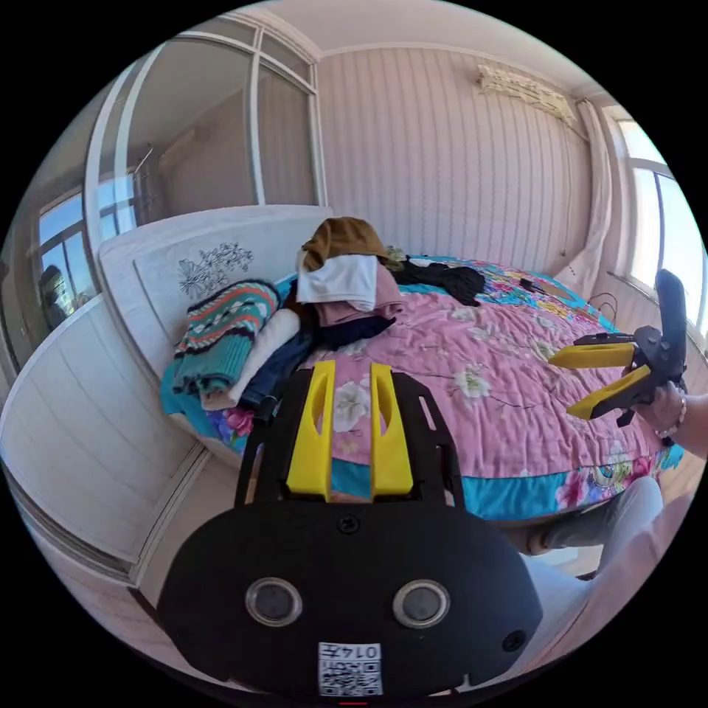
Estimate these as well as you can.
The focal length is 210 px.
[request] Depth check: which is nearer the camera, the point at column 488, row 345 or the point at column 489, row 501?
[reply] The point at column 489, row 501
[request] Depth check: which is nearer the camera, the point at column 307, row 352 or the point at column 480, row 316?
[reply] The point at column 307, row 352
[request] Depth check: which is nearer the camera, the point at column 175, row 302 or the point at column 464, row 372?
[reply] The point at column 464, row 372
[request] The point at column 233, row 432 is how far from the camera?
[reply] Roughly 0.432 m
